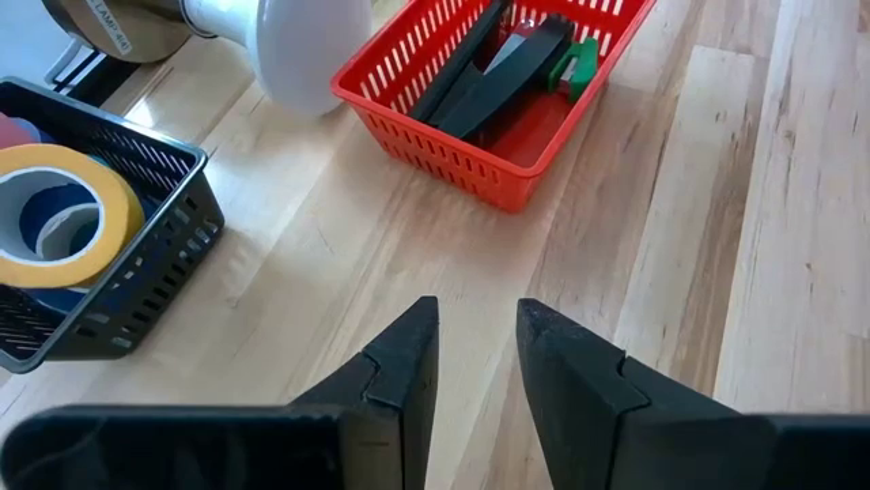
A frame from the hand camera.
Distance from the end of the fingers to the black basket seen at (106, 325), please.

Roughly 18.1cm.

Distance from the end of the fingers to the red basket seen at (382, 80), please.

Roughly 18.6cm.

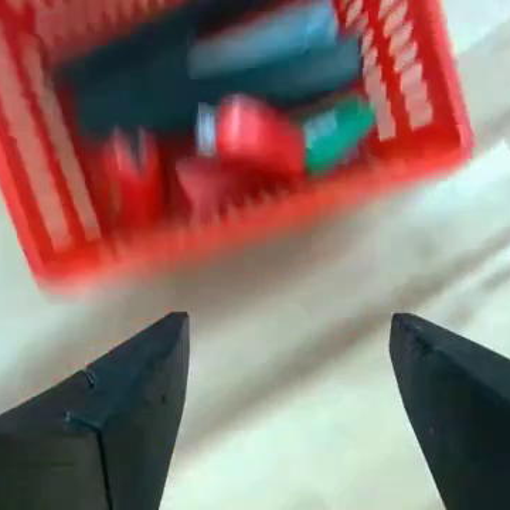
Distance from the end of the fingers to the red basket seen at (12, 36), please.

Roughly 15.5cm.

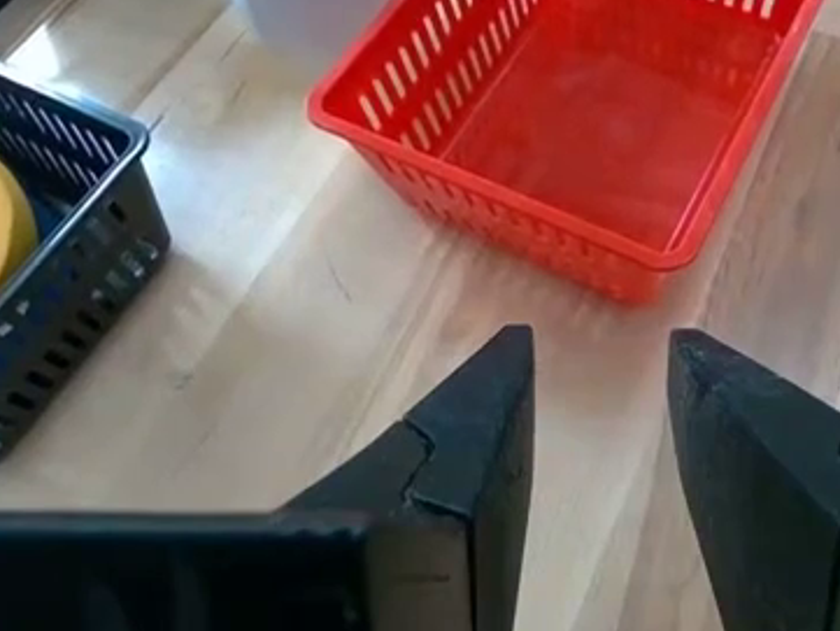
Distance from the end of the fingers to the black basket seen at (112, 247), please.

Roughly 17.8cm.

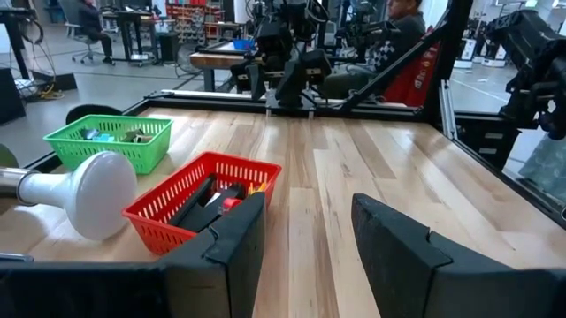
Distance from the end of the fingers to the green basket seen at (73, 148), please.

Roughly 44.3cm.

